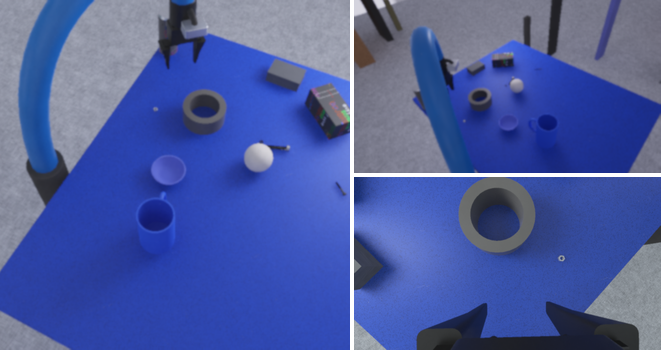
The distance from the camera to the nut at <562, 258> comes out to 221 mm.
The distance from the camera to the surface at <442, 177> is 222 mm.
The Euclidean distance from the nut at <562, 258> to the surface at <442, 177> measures 261 mm.
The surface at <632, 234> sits 227 mm from the camera.
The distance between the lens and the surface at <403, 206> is 219 mm.
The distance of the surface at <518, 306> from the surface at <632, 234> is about 250 mm.
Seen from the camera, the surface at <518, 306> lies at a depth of 219 mm.
